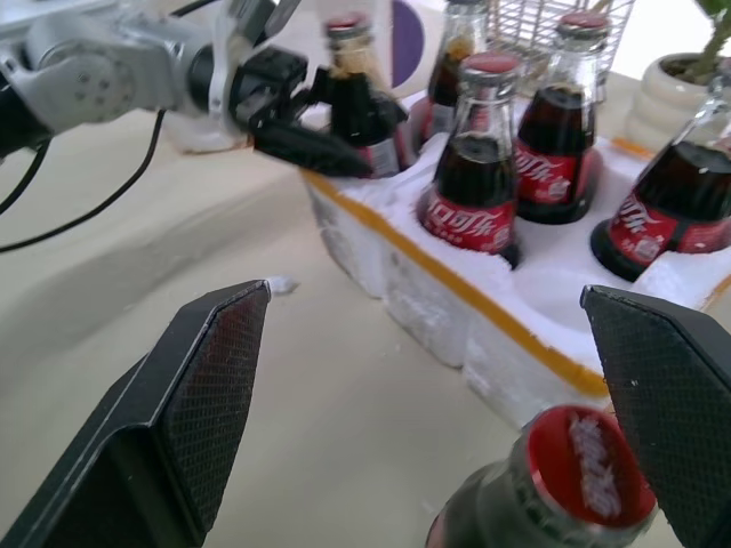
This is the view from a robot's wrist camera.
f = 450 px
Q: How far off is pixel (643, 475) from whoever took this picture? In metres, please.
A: 0.084 metres from the camera.
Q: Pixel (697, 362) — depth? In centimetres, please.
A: Looks like 6.5 centimetres.
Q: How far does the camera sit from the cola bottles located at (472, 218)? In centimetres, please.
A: That's 24.2 centimetres.
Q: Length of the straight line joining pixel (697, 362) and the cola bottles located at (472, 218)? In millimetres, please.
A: About 182 millimetres, straight-line.
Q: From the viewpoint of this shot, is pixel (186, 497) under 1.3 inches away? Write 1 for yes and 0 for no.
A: 0
